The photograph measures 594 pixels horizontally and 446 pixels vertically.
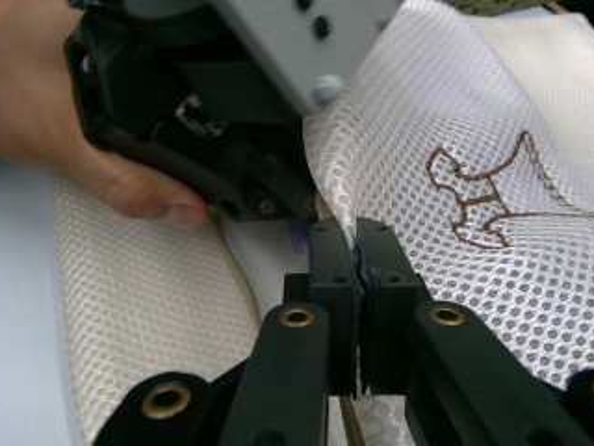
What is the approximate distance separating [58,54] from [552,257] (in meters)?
0.173

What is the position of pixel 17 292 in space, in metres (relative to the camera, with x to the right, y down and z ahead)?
(-0.121, 0.030, 0.178)

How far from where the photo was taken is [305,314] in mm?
72

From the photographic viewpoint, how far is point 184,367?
0.163 m

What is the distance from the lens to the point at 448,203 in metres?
0.157

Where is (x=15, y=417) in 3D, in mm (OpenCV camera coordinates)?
(-105, 72, 153)

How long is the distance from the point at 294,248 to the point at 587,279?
0.376 feet

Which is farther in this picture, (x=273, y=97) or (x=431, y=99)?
(x=431, y=99)

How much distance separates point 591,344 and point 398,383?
0.251 feet

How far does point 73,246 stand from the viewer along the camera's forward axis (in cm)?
18.3

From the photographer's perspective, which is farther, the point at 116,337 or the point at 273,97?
the point at 116,337

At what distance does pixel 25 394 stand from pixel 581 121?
0.361 metres

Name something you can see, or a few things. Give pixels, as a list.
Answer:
- mesh [570,279]
- emblem [494,199]

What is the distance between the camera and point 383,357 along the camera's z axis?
0.077m

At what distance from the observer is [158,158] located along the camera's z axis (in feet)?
0.410

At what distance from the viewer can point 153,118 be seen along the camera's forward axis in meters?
0.114

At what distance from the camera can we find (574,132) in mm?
273

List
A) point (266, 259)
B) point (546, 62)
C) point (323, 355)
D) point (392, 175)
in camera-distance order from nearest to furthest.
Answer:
point (323, 355), point (392, 175), point (266, 259), point (546, 62)
